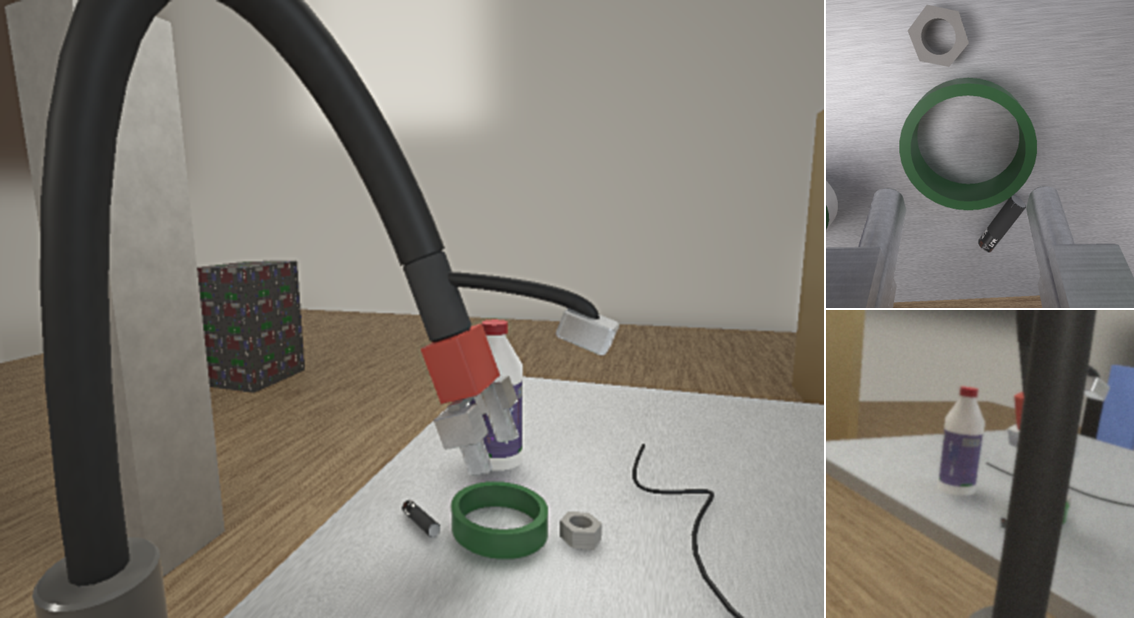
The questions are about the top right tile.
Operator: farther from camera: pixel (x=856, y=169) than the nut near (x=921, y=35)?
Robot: yep
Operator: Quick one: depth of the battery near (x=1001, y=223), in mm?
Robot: 215
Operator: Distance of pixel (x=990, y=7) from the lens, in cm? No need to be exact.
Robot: 16
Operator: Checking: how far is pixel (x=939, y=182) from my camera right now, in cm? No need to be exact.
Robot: 20
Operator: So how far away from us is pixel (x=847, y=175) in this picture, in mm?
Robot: 208
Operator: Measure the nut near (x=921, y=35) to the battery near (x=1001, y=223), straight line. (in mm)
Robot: 148
